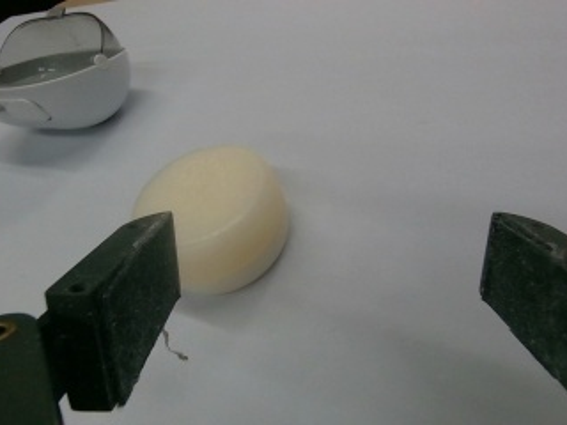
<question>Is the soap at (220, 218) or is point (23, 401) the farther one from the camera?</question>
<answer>the soap at (220, 218)</answer>
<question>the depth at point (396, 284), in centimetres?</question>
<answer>15.0 cm</answer>
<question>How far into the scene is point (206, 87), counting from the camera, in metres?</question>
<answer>0.295 m</answer>
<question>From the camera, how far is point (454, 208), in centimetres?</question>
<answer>16.3 cm</answer>
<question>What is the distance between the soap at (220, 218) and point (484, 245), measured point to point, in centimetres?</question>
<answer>10.4 cm</answer>
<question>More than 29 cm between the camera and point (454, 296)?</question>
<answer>no</answer>
